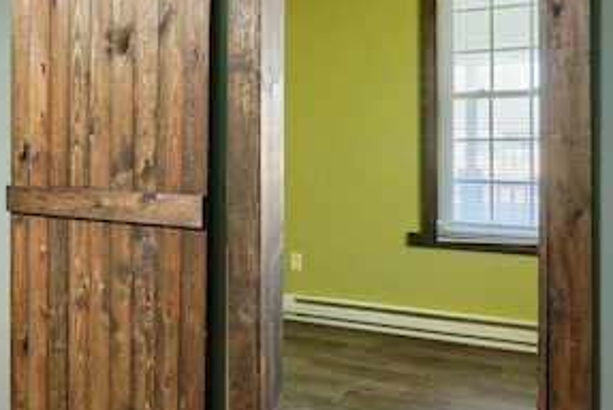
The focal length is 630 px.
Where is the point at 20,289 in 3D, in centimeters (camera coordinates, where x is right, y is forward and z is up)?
(-99, 215, -29)

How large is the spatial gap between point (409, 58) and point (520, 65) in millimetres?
707

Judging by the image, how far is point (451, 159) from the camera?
427cm

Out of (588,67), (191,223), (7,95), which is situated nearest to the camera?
(588,67)

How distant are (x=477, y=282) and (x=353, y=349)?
90 centimetres

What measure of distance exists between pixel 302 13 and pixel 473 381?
277 centimetres

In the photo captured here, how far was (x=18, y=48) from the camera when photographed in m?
2.09

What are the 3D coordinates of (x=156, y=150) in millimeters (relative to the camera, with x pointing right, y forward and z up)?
(-454, 1880, 168)

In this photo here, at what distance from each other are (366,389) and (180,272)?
5.87ft

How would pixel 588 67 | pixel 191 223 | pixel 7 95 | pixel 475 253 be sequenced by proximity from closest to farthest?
pixel 588 67 < pixel 191 223 < pixel 7 95 < pixel 475 253

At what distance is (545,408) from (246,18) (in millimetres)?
1256

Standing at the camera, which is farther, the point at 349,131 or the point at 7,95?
the point at 349,131

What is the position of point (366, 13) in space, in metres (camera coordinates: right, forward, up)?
(0.41, 4.38, 1.35)

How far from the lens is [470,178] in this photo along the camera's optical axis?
4228 mm

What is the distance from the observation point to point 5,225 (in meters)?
2.21

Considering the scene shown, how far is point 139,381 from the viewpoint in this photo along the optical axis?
195cm

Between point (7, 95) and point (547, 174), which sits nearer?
point (547, 174)

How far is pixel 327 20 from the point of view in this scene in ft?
14.8

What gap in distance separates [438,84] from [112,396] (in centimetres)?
302

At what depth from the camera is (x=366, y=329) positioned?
444 cm

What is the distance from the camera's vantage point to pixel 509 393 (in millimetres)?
3309

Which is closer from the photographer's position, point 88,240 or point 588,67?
point 588,67

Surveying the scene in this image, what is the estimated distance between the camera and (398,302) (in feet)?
14.4
